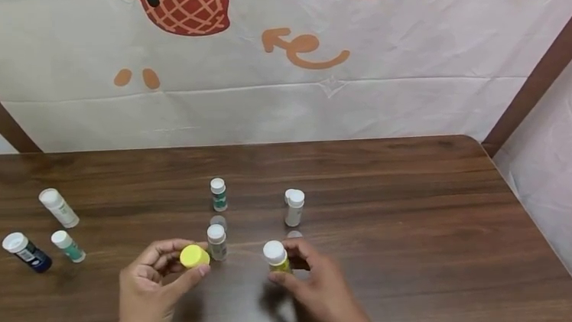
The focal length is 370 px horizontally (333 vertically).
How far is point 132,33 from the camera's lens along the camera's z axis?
49.2 cm

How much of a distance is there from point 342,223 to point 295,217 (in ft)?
0.313

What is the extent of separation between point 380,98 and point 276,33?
25.8cm

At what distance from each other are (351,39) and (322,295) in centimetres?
40.5

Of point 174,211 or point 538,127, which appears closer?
point 174,211

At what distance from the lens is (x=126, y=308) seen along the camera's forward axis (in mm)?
379

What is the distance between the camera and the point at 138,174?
684 mm

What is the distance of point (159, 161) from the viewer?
708 millimetres

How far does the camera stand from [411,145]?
2.594ft

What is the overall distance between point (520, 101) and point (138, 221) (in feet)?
2.427

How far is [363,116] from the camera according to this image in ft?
2.375

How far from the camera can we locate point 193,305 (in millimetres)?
557

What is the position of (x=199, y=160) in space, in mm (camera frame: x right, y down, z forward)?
(-170, -2, 722)

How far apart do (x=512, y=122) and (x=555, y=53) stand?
0.182m

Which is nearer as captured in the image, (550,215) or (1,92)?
(1,92)

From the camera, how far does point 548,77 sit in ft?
2.198

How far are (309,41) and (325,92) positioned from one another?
12.7cm

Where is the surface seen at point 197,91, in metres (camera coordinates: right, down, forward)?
(-0.151, -0.132, 0.608)

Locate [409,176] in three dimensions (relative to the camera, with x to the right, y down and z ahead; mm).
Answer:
(235, 30, 729)

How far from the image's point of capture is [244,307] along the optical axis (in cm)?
56.0
